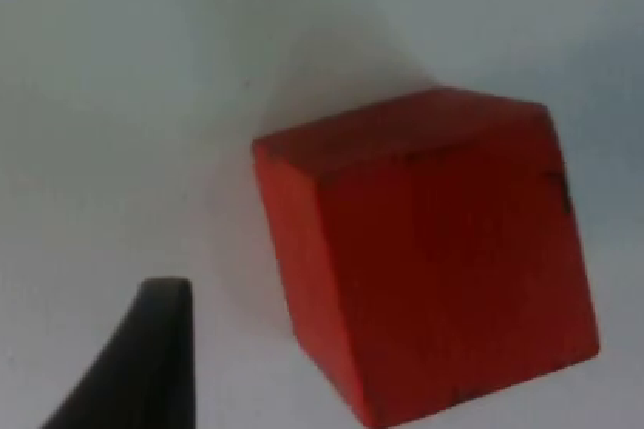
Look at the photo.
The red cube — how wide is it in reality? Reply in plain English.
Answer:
About 2.6 in.
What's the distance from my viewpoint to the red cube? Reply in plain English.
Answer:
Close to 6.8 in.
